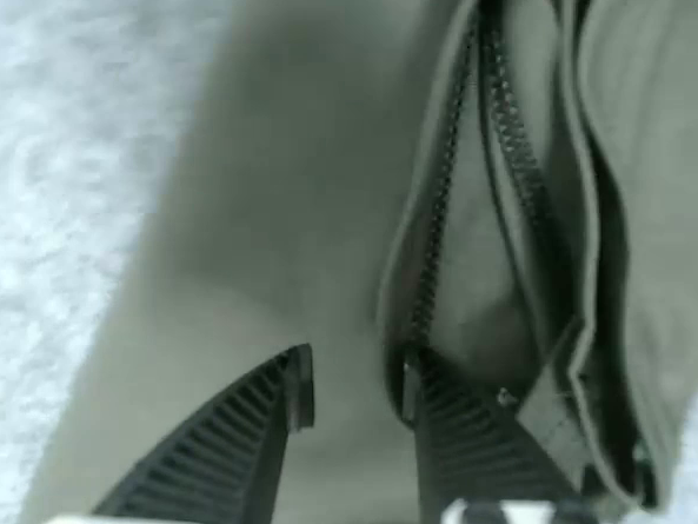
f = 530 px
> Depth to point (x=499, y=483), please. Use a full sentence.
Point (x=499, y=483) lies at roughly 8.5cm from the camera.
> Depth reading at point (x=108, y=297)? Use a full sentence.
Point (x=108, y=297) has a depth from the camera of 14.5cm.
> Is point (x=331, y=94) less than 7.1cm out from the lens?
no
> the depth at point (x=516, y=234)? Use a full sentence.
In camera coordinates, point (x=516, y=234) has a depth of 13.1cm.
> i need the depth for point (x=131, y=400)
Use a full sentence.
The camera depth at point (x=131, y=400) is 15.2cm.
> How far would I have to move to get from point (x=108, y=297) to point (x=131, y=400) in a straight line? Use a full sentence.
distance from point (x=108, y=297) to point (x=131, y=400) is roughly 3.1cm
